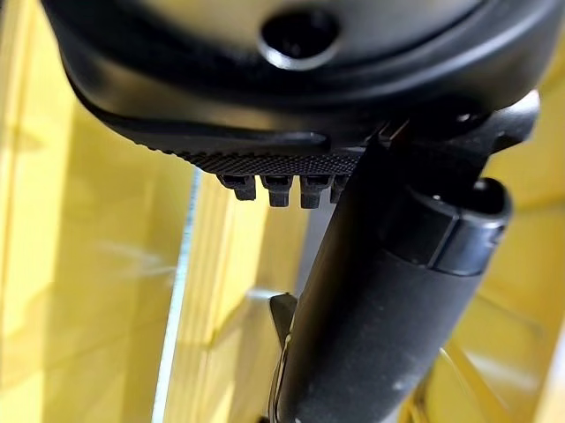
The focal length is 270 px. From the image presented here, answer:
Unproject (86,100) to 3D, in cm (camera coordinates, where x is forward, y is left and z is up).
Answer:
(6.5, 5.1, 3.0)

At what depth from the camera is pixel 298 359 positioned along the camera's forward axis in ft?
0.312

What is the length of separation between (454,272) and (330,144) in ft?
0.145

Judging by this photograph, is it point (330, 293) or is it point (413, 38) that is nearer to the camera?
point (413, 38)

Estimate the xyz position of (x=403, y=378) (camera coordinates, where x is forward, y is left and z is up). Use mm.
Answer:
(82, -33, -48)

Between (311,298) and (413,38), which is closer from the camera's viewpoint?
(413,38)

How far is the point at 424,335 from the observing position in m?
0.074

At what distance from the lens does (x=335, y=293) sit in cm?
8.0

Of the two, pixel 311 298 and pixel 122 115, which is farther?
pixel 311 298

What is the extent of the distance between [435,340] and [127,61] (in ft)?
0.319

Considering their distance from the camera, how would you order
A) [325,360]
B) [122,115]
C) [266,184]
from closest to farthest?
[122,115]
[325,360]
[266,184]

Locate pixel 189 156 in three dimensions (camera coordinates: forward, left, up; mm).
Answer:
(88, 35, 22)

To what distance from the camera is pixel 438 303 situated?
70mm

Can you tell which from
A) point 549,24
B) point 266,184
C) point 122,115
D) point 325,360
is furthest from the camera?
point 266,184

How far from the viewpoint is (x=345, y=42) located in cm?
5.0

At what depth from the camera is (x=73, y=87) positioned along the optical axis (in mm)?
63

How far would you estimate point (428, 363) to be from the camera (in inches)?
3.10

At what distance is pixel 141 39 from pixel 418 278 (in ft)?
0.257

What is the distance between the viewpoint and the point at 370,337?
7.9cm

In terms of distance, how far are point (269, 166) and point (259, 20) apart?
1.71 inches

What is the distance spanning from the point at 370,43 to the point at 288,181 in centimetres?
8.1

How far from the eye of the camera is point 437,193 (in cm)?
6.2

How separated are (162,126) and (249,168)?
0.101 feet
